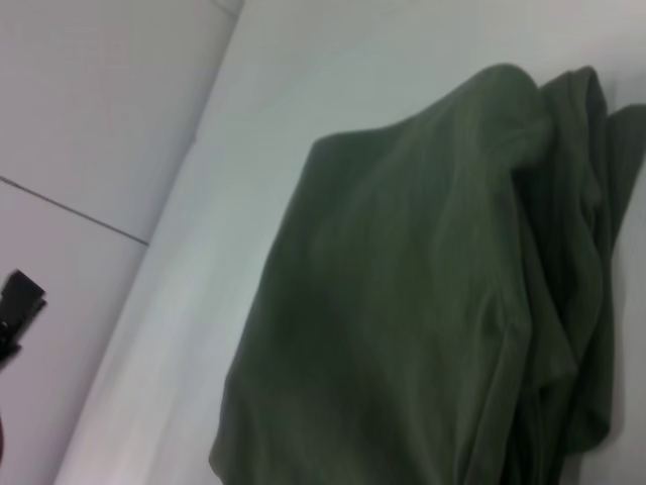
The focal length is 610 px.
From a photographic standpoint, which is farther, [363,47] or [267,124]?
[267,124]

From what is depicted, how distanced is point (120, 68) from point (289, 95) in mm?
352

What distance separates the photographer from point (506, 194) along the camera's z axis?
25.3 centimetres

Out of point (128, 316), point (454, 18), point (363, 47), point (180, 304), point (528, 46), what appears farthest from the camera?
point (128, 316)

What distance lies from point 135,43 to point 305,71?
371 mm

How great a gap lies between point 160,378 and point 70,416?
28.5 centimetres

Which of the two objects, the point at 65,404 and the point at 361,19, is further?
the point at 65,404

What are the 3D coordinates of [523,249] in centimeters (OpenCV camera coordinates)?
(7.9, 0.2, 24.9)

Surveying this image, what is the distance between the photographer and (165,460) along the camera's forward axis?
52.2cm

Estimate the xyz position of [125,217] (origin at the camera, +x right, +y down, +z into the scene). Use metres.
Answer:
(-0.287, -0.039, 0.869)

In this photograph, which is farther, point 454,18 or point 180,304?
point 180,304

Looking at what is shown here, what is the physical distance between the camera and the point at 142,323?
73.0 centimetres

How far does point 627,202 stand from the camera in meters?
0.251

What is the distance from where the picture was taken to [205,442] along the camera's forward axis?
1.553 ft

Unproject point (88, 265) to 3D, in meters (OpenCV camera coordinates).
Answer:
(-0.327, 0.027, 0.839)

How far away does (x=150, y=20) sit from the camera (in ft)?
2.942

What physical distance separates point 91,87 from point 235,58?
0.663 ft

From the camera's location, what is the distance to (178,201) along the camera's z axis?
0.824 metres

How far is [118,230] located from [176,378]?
0.355 metres

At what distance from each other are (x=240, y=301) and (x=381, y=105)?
0.667 ft

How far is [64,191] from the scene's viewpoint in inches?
32.41

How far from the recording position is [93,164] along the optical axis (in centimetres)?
84.6

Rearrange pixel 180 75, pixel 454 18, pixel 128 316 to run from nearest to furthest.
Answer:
pixel 454 18 < pixel 128 316 < pixel 180 75
